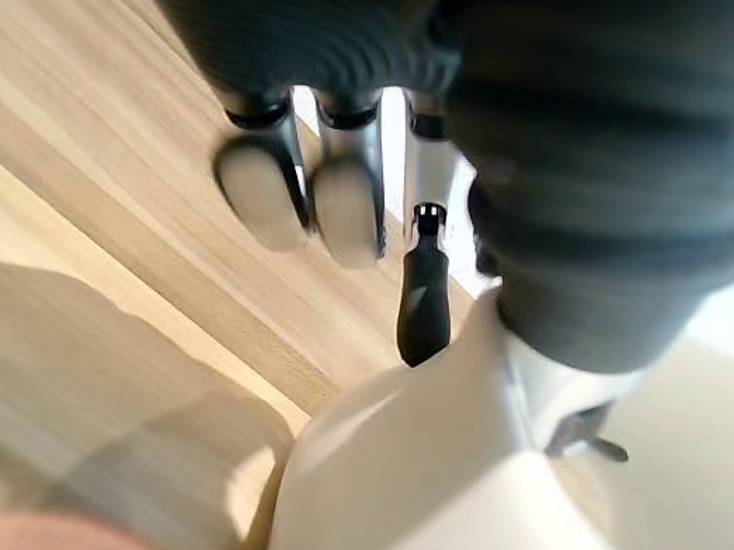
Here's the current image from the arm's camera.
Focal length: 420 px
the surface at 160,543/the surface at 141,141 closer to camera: The surface at 160,543
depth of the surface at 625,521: 12.9 centimeters
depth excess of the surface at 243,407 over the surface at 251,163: 2.8 centimeters
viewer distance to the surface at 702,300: 5.9 centimeters
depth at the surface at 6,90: 11.1 centimeters
